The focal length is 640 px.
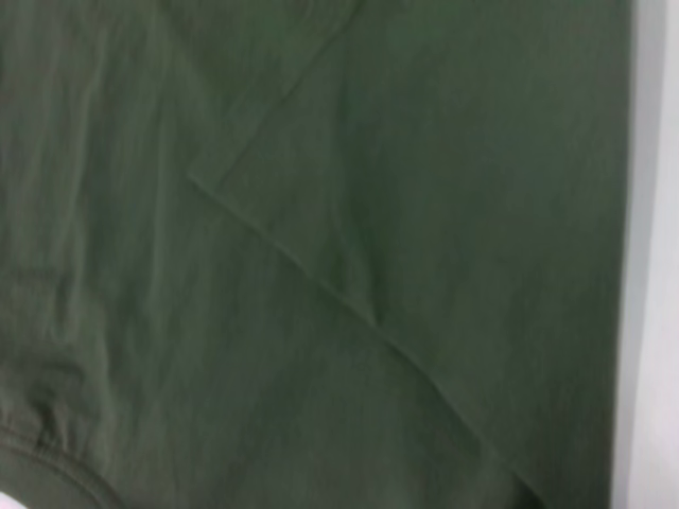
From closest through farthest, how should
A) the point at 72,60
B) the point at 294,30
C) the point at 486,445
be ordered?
the point at 486,445 → the point at 294,30 → the point at 72,60

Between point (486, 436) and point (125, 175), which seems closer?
point (486, 436)

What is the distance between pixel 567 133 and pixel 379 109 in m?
0.07

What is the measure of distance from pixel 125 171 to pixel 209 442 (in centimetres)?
13.6

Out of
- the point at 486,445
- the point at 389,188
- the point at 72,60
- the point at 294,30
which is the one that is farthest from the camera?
the point at 72,60

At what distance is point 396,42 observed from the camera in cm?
25.4

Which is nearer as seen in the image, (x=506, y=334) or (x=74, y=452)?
(x=506, y=334)

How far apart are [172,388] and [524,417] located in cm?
14.4

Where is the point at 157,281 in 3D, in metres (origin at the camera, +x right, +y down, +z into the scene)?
(-0.083, 0.011, 0.284)

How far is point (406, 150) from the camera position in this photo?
0.793 feet

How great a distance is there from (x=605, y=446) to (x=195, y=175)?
0.642 feet

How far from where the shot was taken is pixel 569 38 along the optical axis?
0.22 m

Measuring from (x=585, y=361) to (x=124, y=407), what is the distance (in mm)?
189

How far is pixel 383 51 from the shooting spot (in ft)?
0.84

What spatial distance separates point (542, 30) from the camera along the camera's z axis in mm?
227

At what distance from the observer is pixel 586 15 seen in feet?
0.73

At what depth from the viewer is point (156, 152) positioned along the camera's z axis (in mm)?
302

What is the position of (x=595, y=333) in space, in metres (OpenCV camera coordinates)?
(0.077, 0.024, 0.199)

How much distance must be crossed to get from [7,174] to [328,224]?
201 millimetres

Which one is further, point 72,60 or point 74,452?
point 72,60

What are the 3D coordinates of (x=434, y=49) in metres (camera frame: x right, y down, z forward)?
(0.034, -0.078, 0.245)

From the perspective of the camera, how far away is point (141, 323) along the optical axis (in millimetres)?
284

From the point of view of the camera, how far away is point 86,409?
0.947ft
